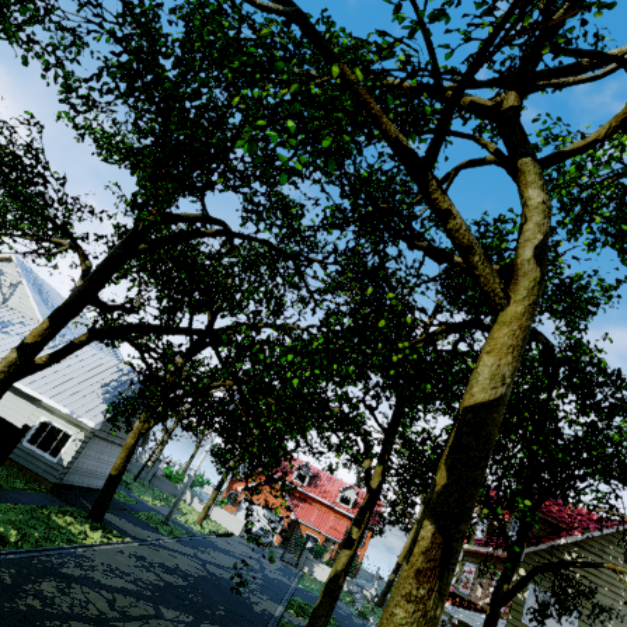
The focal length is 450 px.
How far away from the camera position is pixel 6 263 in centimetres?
2965

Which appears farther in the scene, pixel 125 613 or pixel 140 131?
pixel 125 613

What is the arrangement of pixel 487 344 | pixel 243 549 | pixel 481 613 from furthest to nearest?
pixel 243 549, pixel 481 613, pixel 487 344

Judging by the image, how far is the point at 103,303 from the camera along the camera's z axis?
12801mm

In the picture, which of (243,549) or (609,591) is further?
(243,549)

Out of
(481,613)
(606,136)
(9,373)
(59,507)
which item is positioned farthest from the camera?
(59,507)

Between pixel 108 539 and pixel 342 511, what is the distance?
39573mm

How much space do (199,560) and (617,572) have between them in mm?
18672

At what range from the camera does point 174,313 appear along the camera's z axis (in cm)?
1952

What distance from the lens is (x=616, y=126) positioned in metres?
8.29

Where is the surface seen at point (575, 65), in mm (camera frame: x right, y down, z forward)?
(6352, -6013, 10317)

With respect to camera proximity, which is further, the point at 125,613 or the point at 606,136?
the point at 125,613

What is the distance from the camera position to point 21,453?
21701 mm

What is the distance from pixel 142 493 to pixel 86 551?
63.7ft

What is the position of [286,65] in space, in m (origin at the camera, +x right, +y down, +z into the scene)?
(-0.42, -4.15, 7.35)

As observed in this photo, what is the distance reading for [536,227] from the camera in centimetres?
761

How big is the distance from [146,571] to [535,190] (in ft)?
59.1

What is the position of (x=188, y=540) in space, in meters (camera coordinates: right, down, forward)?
(-7.26, 13.31, 27.39)

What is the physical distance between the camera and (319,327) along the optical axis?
58.8 feet

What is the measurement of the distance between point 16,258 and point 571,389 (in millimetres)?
31995

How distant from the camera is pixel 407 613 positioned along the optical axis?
17.0 feet

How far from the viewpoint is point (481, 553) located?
22830mm

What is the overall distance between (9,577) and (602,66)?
1850 cm
